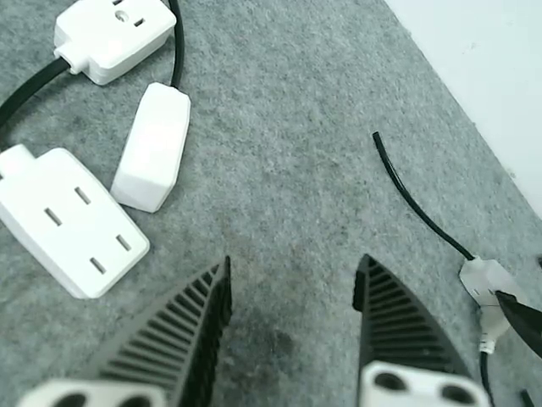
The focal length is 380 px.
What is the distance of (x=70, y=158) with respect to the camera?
0.138 metres

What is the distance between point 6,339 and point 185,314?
0.077m

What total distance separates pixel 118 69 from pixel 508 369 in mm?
362

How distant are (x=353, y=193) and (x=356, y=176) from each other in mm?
16

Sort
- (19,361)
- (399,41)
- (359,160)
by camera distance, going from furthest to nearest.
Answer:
(399,41), (359,160), (19,361)

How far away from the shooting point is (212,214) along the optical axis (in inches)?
7.54

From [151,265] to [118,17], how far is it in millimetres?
111

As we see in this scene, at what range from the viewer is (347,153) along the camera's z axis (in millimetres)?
273

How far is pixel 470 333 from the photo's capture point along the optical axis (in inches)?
11.70

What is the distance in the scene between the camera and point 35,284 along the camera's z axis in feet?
0.456

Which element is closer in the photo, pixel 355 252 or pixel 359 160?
pixel 355 252

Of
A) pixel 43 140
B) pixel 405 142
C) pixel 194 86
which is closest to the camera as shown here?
pixel 43 140

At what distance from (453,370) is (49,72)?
0.562 ft

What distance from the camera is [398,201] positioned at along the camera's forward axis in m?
0.293

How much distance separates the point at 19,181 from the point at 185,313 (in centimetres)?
7.6

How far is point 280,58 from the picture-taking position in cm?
26.0

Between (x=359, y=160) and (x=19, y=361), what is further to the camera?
(x=359, y=160)

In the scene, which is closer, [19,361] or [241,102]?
[19,361]

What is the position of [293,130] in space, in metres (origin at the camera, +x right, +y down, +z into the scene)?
(0.016, -0.048, 0.247)

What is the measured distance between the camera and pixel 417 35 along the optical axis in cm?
39.6

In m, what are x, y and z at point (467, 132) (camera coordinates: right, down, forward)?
(0.212, -0.077, 0.409)

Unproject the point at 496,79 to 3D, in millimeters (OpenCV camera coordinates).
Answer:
(234, -129, 393)

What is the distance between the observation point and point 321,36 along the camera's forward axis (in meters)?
0.299
